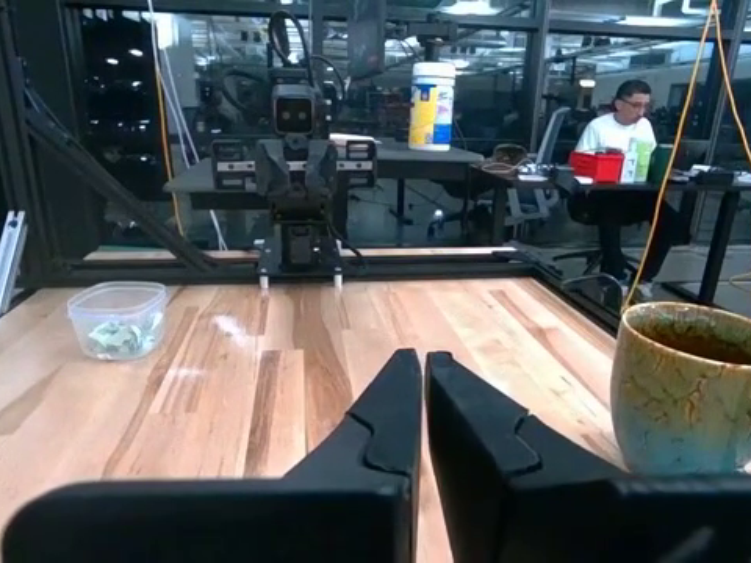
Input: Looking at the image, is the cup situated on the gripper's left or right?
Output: Right, I think.
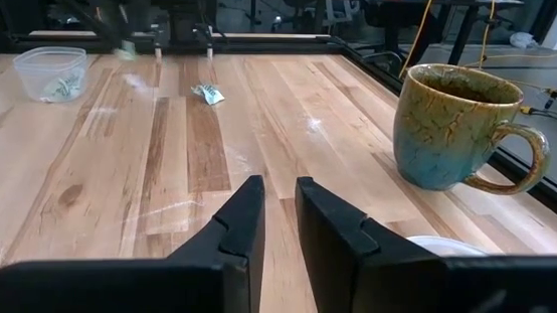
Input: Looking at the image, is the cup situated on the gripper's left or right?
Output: Right, I think.
